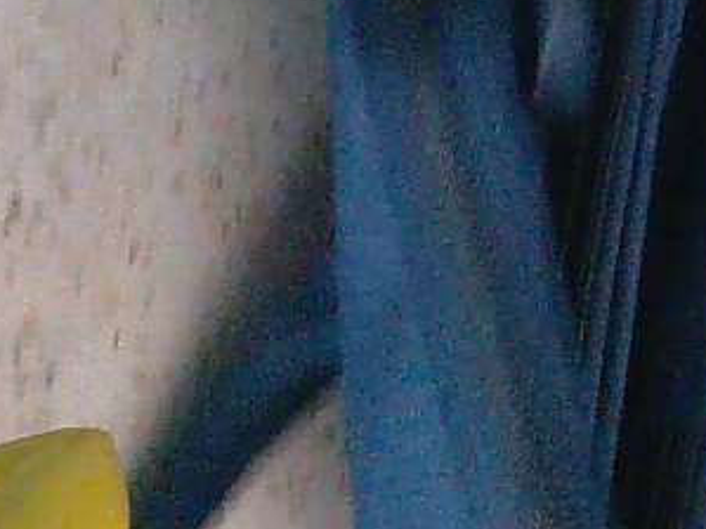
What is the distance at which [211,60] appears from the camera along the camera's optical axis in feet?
0.515

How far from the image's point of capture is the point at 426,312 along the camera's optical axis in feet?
0.430

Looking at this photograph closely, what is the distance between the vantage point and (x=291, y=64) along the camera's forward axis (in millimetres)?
171

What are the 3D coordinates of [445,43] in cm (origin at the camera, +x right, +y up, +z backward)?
(1.2, 2.9, -11.9)

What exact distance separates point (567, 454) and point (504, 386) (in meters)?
0.014

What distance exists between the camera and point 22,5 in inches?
5.16

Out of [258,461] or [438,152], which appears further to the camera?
[258,461]

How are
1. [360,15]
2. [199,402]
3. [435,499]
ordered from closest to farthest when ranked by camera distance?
1. [360,15]
2. [435,499]
3. [199,402]

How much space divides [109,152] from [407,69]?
0.054m

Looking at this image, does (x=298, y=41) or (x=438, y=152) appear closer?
(x=438, y=152)

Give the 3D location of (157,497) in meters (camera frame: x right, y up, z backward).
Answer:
(-0.034, -0.041, -0.176)

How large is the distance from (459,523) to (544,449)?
0.020 meters

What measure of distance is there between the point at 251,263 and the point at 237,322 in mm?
11

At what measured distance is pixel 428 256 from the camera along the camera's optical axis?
0.127 meters

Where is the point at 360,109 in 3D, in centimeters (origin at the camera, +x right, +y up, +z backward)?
(0.1, 2.1, -12.6)

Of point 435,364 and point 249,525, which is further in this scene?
point 249,525

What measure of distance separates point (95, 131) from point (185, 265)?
0.031m

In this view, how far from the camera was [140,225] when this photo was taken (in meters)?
0.157

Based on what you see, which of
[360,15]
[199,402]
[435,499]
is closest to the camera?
[360,15]

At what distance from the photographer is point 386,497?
0.154 m

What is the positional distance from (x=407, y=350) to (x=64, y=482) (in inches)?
2.32

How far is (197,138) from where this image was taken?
16.0 cm

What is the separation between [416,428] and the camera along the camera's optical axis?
0.142 m
